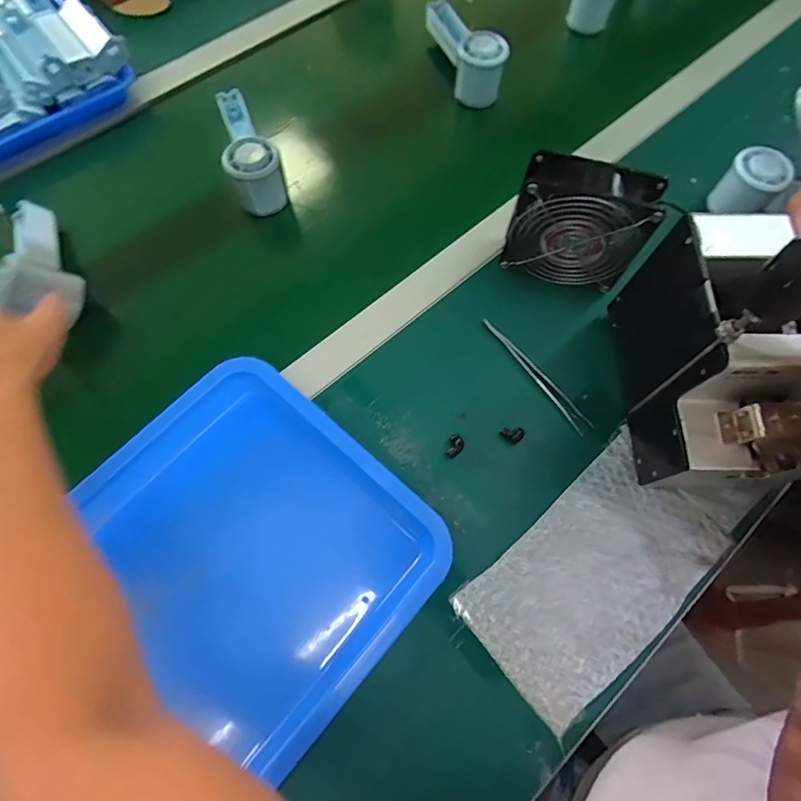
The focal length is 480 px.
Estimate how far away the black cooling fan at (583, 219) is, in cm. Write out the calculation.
Edges: (520, 189), (659, 224)
True size ≈ 13.5 cm
Size in the image = √((659 − 520)² + (224 − 189)²) = 143 px
Distance from the camera = focal length × true size ÷ size in the image = 480 × 13.5 ÷ 143 = 45.3 cm
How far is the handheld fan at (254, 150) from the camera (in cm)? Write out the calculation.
Edges: (218, 92), (279, 212)
True size ≈ 15.1 cm
Size in the image = √((279 − 218)² + (212 − 92)²) = 135 px
Distance from the camera = focal length × true size ÷ size in the image = 480 × 15.1 ÷ 135 = 53.7 cm
